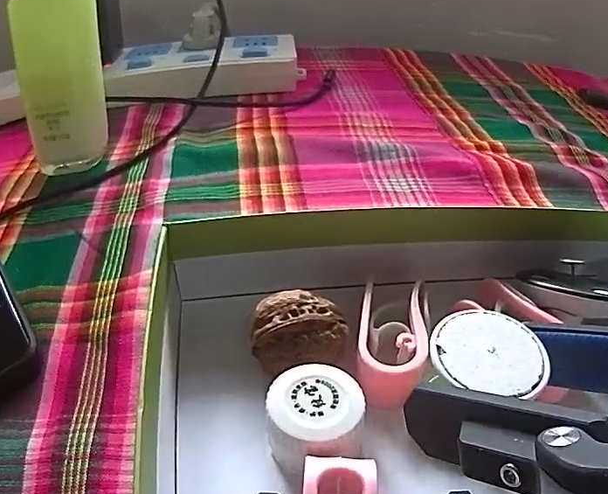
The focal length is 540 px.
The distance between the camera and the surface at 7,324 comes out to 17.9 cm.
Of the surface at 301,442 and the walnut at 299,330, the more remote from the camera is the walnut at 299,330.
Along the camera's viewing axis, the surface at 3,202 is 26.8 cm out.
Comparing how far the surface at 482,303 and the surface at 348,444 are from the camera, the nearer is the surface at 348,444.
The range from the camera to the surface at 480,304 is 19.4 cm.
